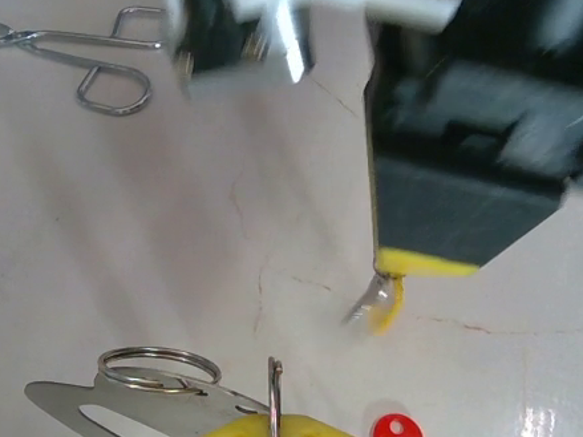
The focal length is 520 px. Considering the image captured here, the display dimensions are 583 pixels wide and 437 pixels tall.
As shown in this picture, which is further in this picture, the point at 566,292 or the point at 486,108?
the point at 566,292

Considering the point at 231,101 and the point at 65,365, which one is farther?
the point at 231,101

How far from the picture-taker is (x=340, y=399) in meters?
0.23

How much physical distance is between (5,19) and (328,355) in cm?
33.0

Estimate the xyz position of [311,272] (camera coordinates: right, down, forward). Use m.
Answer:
(0.010, 0.029, 0.272)

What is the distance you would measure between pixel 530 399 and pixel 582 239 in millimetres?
106

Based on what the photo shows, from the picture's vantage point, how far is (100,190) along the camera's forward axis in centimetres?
29.1

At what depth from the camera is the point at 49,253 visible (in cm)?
26.6

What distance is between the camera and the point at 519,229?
0.16 metres

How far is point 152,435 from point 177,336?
4.6 centimetres

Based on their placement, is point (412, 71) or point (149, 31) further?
point (149, 31)

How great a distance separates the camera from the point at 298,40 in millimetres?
138

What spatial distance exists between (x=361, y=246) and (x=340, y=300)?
0.117 feet

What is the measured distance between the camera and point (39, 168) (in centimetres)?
29.7

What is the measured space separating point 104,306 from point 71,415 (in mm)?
54

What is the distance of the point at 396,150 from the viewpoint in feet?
0.48

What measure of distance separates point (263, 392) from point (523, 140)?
0.16m

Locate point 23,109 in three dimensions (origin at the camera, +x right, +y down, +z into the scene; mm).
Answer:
(-168, -68, 323)

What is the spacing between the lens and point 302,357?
0.24m

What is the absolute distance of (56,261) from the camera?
0.26 m

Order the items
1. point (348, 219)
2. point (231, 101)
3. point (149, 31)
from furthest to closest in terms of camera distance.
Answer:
point (149, 31), point (231, 101), point (348, 219)

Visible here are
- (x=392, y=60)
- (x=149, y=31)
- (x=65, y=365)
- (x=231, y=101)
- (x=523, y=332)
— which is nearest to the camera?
(x=392, y=60)

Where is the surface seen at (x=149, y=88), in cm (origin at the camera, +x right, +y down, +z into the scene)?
(-9.2, -8.4, 33.9)
